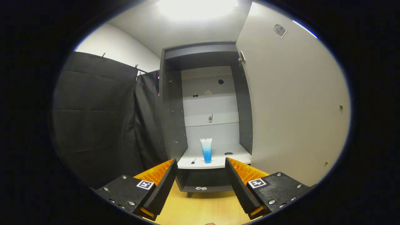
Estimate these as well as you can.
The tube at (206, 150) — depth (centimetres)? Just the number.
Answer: 41.4
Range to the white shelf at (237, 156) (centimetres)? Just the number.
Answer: 43.1
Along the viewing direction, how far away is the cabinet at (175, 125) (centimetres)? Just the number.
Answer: 48.0
